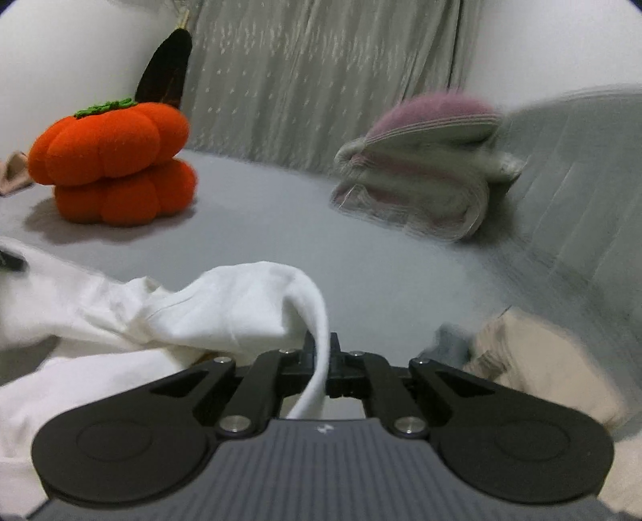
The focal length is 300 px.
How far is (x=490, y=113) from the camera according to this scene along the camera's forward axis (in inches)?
25.15

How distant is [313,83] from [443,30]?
4.168 ft

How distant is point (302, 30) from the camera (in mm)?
1937

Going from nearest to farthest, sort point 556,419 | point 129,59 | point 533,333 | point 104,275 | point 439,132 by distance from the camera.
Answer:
point 556,419
point 533,333
point 104,275
point 439,132
point 129,59

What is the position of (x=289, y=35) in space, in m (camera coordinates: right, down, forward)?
(-0.302, -1.968, 1.969)

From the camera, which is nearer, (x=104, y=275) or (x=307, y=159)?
(x=104, y=275)

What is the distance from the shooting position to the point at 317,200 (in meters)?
1.009

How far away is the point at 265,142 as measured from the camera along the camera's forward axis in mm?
2377

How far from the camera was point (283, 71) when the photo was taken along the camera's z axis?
211.1cm

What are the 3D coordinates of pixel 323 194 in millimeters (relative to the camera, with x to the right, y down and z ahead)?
(-3, -277, 1141)

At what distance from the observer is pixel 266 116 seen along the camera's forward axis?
2.285 m

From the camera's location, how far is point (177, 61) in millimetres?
2002

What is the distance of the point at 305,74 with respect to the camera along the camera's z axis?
2110 millimetres

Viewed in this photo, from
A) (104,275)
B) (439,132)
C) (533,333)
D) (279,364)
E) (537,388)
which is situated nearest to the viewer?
(279,364)

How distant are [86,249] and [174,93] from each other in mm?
2554

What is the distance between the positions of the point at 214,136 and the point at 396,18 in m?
1.943

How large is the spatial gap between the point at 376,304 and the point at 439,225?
0.562 meters

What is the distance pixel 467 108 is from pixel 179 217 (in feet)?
2.610

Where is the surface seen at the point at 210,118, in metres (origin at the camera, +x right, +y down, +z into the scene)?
(-1.034, -1.335, 2.326)

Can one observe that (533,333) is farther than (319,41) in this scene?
No

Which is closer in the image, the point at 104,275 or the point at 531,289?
the point at 104,275

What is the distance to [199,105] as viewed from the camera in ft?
7.493

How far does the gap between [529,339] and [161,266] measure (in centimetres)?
51.2
